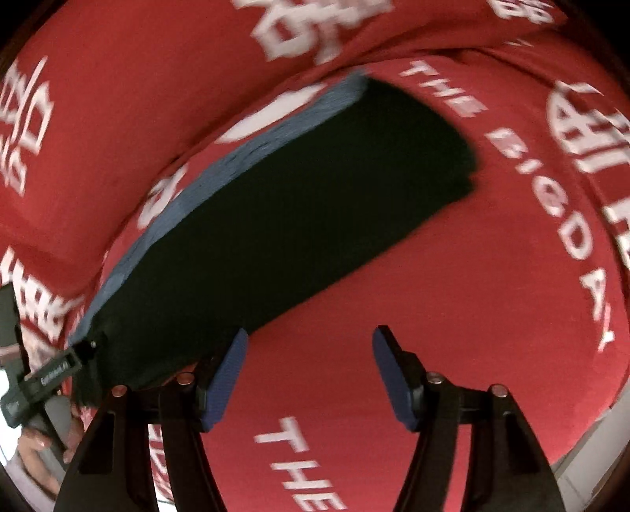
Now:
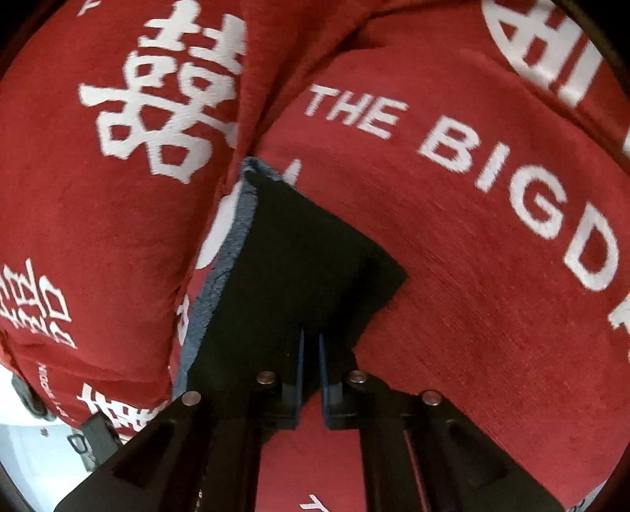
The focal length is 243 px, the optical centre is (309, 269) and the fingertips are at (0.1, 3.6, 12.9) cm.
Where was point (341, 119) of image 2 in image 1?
[431, 90]
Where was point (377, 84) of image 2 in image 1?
[465, 87]
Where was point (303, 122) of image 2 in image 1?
[398, 76]
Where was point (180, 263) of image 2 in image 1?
[200, 129]
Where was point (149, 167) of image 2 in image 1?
[254, 27]
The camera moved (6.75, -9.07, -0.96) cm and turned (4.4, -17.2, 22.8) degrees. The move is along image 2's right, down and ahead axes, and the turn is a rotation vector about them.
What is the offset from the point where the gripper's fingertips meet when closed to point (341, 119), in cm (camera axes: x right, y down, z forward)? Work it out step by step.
Match in image 1: (431, 90)
Lens distortion: too large to triangulate
Depth by eye: about 15.9 cm
Right of the camera: about 2.4 cm
Down from the camera: about -11.4 cm
Offset = (right, down, depth) - fingertips = (2.4, -11.4, 15.9) - (0.1, 3.6, 12.9) = (2.3, -15.0, 3.0) cm
Between the fingers? no
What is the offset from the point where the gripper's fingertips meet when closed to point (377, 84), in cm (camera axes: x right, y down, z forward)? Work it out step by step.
Match in image 1: (465, 87)
Lens distortion: too large to triangulate
Depth by eye: about 14.2 cm
Right of the camera: about 5.2 cm
Down from the camera: about -14.2 cm
Offset = (right, down, depth) - fingertips = (5.2, -14.2, 14.2) - (0.1, 3.6, 12.9) = (5.1, -17.8, 1.3) cm
Between the fingers? no
